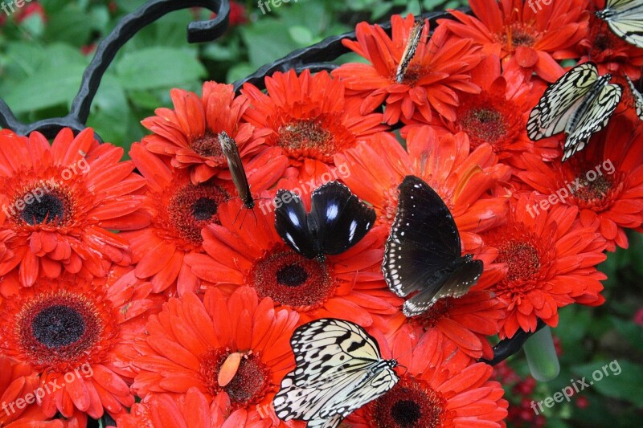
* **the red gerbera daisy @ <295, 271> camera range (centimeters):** 55
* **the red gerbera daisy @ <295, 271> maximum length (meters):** 0.11
